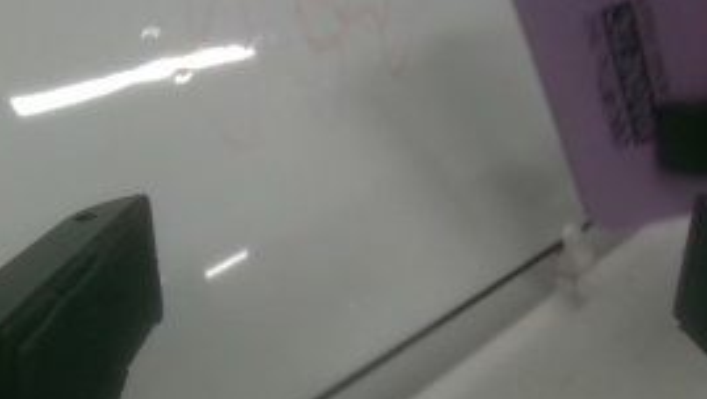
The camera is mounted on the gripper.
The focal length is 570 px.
Let me know the depth of the point at 647,35. Give it in inches. Round it. Spell it out. six inches
The point at 434,53 and the point at 632,345: distance? Give it in inches. Round it. Spell it out. six inches
Please estimate how far the point at 471,51 lies from the point at 432,232. Give it in inches. Round it. Spell it out. three inches
the depth at the point at 632,345? Give it in inches. Round it. Spell it out. ten inches
Estimate the distance between the camera and the point at 432,232. Give it in inches. Round it. Spell it out. nine inches
